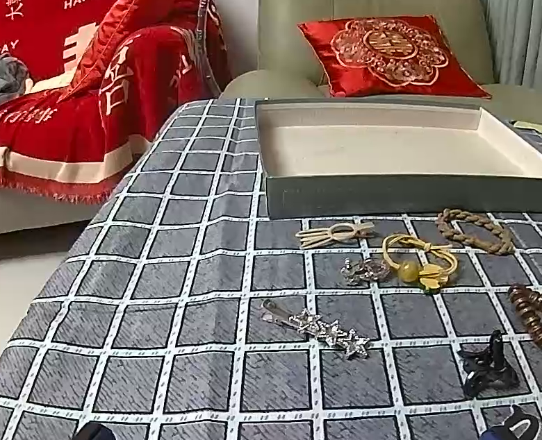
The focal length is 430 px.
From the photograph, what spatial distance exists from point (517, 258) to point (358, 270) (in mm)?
125

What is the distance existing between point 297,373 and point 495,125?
0.422 metres

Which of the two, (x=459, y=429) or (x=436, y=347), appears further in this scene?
(x=436, y=347)

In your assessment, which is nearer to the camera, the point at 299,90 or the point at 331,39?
the point at 299,90

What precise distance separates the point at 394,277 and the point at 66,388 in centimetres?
20.6

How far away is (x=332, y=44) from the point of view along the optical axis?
1.092 meters

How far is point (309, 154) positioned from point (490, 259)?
206mm

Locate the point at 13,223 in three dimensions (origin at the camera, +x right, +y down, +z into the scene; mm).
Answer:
(-758, -23, 1108)

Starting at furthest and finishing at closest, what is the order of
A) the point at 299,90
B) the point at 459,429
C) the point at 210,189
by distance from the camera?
1. the point at 299,90
2. the point at 210,189
3. the point at 459,429

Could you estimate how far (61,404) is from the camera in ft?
0.617

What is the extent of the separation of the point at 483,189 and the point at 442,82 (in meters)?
0.782

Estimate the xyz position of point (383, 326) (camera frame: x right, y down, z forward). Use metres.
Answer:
(0.063, 0.058, 0.227)

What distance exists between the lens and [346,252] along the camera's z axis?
287 mm

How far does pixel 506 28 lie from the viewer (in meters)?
1.233

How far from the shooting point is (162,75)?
93.5 centimetres

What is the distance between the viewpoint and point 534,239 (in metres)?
0.297

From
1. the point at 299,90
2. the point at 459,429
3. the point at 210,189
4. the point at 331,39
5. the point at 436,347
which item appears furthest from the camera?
the point at 331,39

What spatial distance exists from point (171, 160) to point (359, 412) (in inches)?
12.30

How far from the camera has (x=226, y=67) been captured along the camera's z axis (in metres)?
1.613

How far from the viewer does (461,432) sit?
16.5 centimetres

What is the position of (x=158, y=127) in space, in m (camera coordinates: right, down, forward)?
(-0.265, -0.227, 0.985)

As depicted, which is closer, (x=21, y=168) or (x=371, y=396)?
(x=371, y=396)

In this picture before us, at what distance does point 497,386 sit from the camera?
7.32 inches
